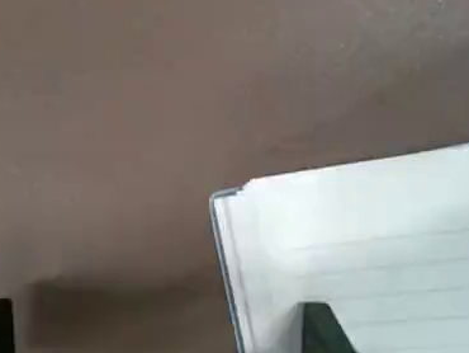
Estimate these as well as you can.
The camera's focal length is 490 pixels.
### Are my fingertips within 60 mm of the lined page at (413, 269)? Return a boolean.
false

